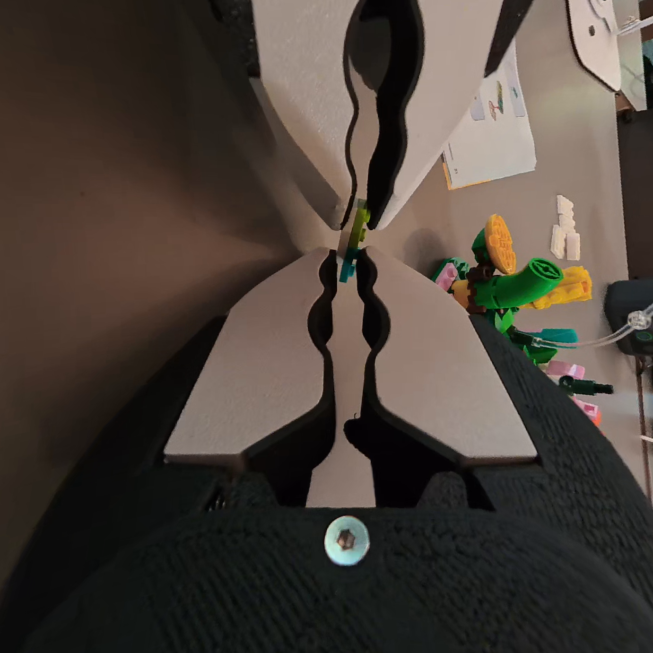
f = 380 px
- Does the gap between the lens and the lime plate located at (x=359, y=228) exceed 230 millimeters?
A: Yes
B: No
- B
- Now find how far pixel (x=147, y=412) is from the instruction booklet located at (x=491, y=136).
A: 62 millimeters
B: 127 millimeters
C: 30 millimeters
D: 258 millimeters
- D
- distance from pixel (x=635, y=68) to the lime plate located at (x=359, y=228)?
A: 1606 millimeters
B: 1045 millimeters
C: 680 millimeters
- C
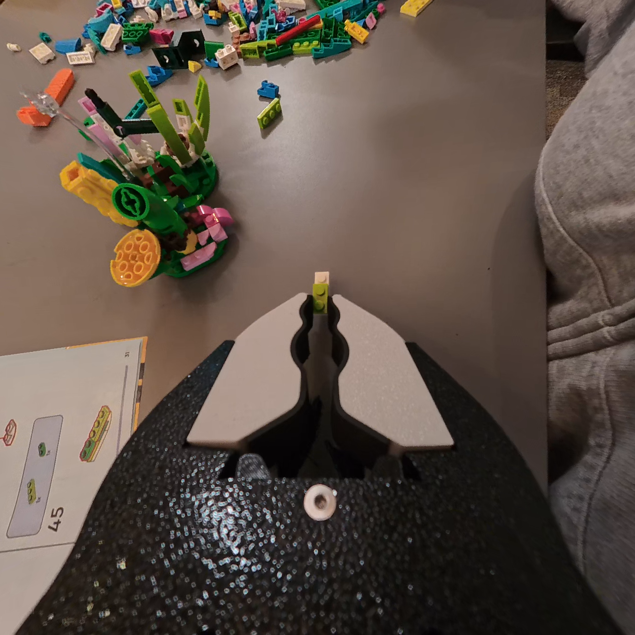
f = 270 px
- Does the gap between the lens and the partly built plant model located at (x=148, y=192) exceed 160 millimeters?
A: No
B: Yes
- A
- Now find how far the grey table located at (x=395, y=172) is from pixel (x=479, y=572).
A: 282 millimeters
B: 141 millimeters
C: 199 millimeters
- C
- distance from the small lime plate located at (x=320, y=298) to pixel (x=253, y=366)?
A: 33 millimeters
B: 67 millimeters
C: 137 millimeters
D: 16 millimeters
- B
